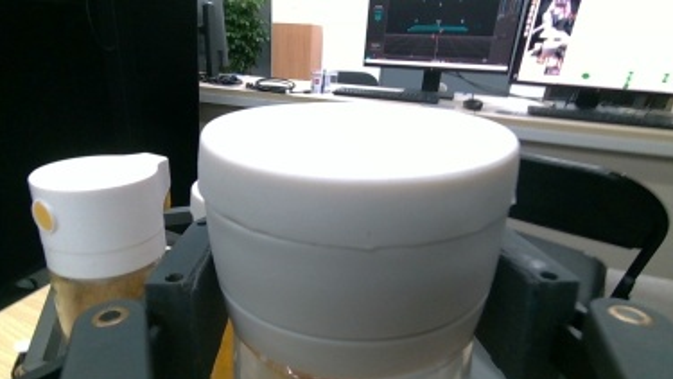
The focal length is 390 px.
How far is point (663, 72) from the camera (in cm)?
134.9
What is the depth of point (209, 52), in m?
2.05
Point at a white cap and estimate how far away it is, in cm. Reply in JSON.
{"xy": [356, 191], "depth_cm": 5.4}
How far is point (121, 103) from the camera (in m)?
1.49
